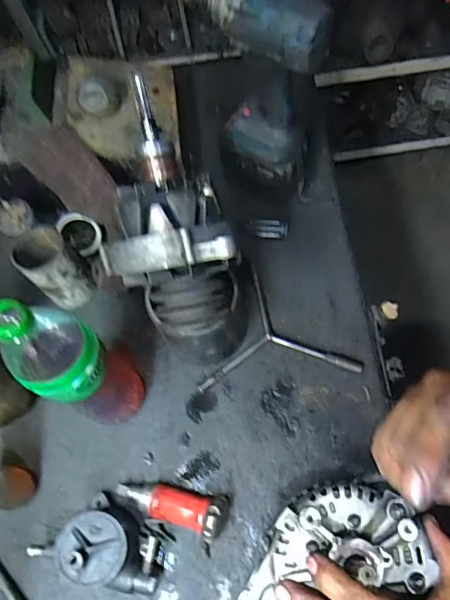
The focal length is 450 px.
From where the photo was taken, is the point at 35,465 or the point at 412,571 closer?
the point at 412,571

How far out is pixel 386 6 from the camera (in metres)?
1.401

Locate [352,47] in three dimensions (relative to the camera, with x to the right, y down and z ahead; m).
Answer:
(0.402, -0.758, 1.429)

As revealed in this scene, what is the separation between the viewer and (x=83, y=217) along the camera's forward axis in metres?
0.695

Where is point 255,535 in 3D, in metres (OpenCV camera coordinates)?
(0.040, 0.285, 0.517)

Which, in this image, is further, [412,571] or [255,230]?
[255,230]

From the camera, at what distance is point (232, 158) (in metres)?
0.697

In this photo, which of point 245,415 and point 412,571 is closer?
point 412,571

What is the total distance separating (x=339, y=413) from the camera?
1.861 feet

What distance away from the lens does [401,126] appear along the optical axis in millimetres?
1618

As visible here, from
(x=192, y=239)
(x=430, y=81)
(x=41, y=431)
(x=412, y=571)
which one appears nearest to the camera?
(x=412, y=571)

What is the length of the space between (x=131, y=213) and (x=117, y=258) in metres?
0.045

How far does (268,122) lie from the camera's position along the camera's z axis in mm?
616

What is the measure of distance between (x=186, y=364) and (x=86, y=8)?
1.317m

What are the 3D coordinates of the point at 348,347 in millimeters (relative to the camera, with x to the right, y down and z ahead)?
(174, 69, 603)

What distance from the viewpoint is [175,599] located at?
501 millimetres

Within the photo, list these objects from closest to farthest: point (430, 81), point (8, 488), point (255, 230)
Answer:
point (8, 488) → point (255, 230) → point (430, 81)

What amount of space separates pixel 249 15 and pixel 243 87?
42.2 centimetres

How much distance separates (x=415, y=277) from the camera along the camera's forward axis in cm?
161.4

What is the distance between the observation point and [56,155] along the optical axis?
652 millimetres

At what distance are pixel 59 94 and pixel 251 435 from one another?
1.807ft

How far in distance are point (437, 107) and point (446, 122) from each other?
0.074m

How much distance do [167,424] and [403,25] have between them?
4.926ft
